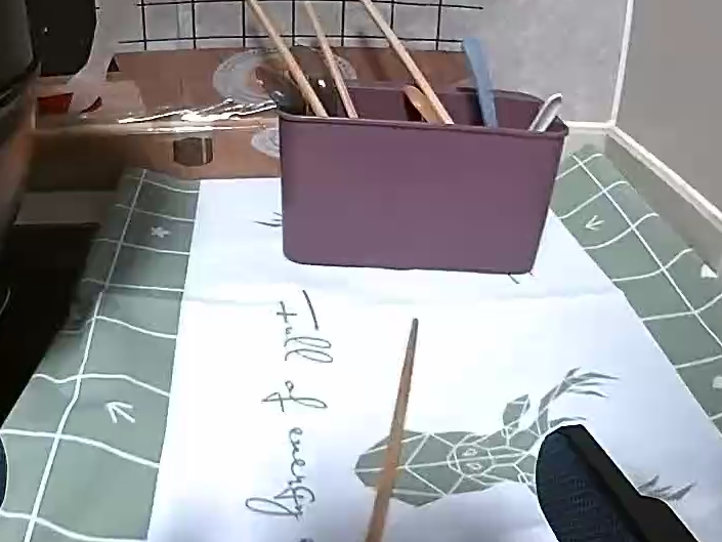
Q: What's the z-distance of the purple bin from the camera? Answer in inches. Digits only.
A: 15.8
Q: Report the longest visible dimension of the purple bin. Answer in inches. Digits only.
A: 7.1
